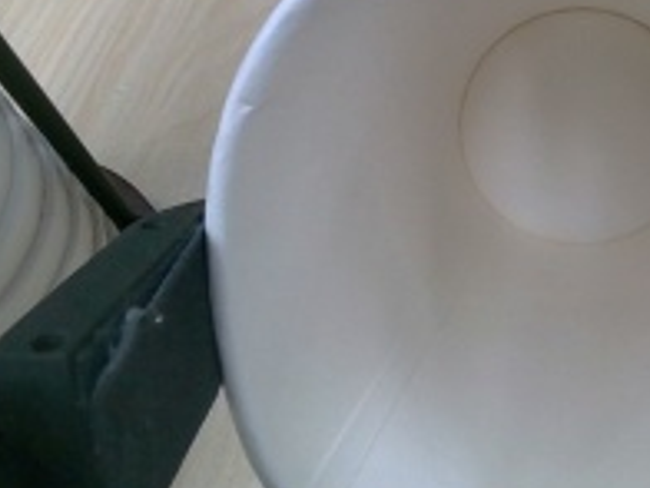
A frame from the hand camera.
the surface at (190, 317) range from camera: 8.5 cm.
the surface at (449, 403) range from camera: 10.4 cm.
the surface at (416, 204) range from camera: 12.1 cm.
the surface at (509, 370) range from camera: 11.0 cm.
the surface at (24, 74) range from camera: 17.4 cm.
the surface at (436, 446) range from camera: 9.9 cm.
